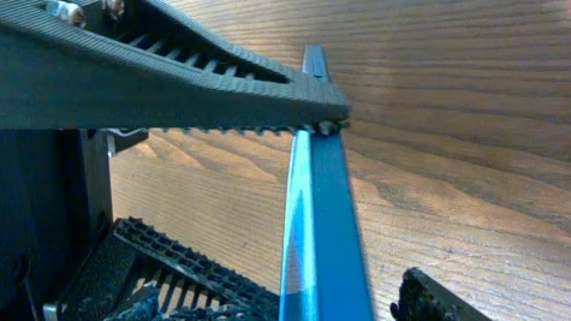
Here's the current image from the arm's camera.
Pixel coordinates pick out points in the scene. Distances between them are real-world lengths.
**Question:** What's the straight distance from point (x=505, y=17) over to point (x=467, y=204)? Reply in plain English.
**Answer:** From point (x=505, y=17) to point (x=467, y=204) it is 4.3 inches.

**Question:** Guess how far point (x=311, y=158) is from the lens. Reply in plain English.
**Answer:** Point (x=311, y=158) lies at roughly 3.1 inches from the camera.

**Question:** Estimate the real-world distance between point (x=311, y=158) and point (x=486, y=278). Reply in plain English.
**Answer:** The direct distance between point (x=311, y=158) and point (x=486, y=278) works out to 6.3 inches.

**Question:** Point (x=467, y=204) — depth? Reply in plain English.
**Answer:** Point (x=467, y=204) lies at roughly 8.3 inches from the camera.

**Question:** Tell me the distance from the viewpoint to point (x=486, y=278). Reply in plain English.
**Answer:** Measured from the camera, point (x=486, y=278) is 7.7 inches away.

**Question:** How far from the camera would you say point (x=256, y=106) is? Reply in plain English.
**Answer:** Point (x=256, y=106) has a depth from the camera of 3.3 inches.

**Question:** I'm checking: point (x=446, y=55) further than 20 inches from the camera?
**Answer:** No

